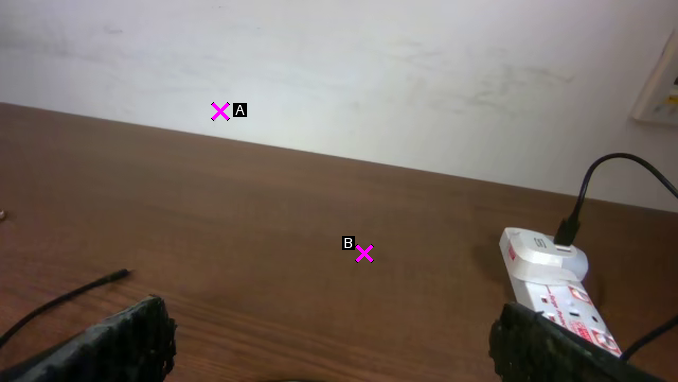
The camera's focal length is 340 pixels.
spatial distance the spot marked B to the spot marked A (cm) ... 41.3
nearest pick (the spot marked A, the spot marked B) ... spot marked B
